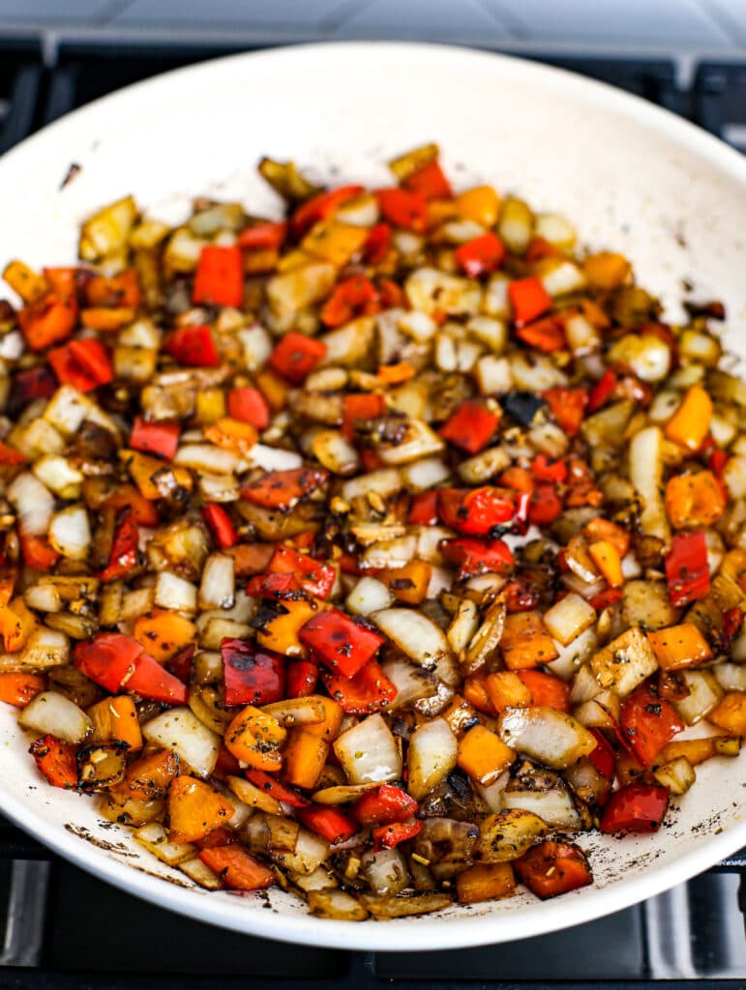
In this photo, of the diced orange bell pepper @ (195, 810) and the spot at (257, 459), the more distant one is the spot at (257, 459).
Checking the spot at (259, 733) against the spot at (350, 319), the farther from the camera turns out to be the spot at (350, 319).
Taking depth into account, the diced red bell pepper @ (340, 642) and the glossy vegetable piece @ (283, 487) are 7.1 centimeters apart.
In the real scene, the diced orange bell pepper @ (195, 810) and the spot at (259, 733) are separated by 3.0 centimeters, point to point.
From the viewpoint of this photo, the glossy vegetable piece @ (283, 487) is 53.2 centimeters away.
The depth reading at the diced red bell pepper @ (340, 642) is 48.6 centimeters.
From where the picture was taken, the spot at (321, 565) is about 51.2 centimeters away.
